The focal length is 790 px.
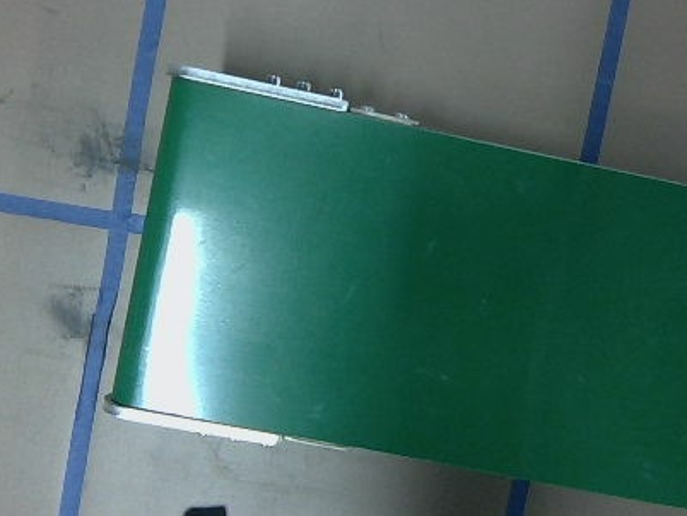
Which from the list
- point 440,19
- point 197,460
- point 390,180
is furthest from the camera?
point 197,460

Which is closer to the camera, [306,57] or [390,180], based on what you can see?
[390,180]

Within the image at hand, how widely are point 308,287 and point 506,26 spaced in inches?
7.10

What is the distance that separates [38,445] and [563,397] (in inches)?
11.06

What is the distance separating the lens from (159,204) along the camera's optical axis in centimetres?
36.2

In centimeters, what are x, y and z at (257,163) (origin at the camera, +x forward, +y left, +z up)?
(35.8, 3.9, 4.3)

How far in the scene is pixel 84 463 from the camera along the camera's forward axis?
446mm

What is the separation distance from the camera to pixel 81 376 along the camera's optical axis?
44.1cm

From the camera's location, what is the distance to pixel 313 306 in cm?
36.4

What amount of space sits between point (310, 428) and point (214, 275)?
0.270 ft

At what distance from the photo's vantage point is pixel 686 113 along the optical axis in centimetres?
41.8

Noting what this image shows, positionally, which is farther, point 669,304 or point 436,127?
point 436,127

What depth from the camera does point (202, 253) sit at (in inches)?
14.29

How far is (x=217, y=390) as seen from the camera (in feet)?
1.208

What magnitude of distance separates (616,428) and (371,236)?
14.6cm

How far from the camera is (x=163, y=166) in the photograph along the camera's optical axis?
0.361 m

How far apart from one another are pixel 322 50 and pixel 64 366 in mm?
219

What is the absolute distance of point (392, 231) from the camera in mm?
360

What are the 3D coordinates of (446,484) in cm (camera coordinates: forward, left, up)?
(44.1, -5.8, -12.6)

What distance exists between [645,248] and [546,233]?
47mm

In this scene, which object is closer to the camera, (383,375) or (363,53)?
(383,375)

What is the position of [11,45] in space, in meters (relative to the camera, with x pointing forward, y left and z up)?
(0.425, 0.173, 0.112)

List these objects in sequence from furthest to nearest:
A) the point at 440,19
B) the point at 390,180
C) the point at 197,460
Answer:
the point at 197,460 > the point at 440,19 > the point at 390,180
